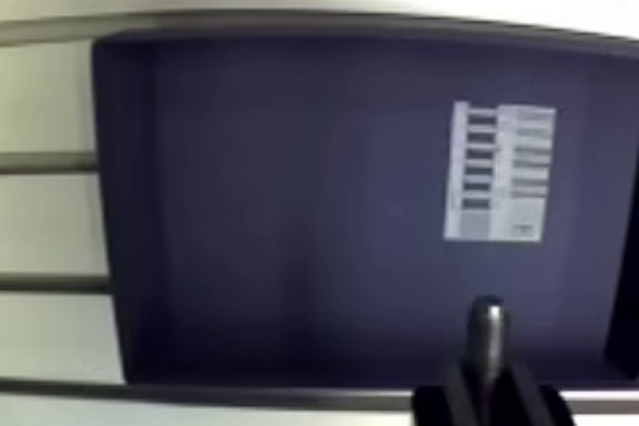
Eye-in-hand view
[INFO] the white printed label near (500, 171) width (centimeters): 3.6
